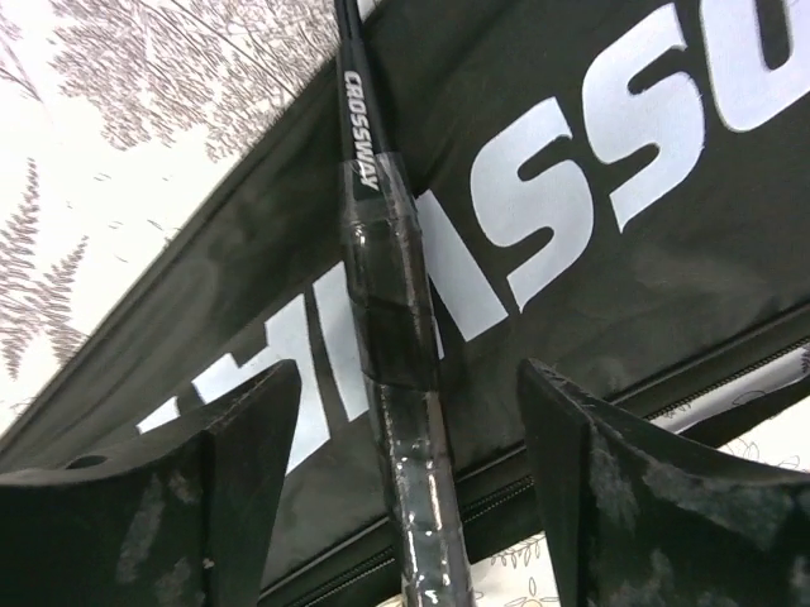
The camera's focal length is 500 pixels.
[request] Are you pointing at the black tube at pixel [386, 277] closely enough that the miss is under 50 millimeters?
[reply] Yep.
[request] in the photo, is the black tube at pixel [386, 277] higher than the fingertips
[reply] Yep.
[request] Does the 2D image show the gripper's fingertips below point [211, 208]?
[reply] Yep.
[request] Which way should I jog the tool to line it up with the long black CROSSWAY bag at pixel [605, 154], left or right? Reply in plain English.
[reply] I'd say right.
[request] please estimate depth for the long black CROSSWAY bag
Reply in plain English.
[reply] Depth: 153 millimeters.
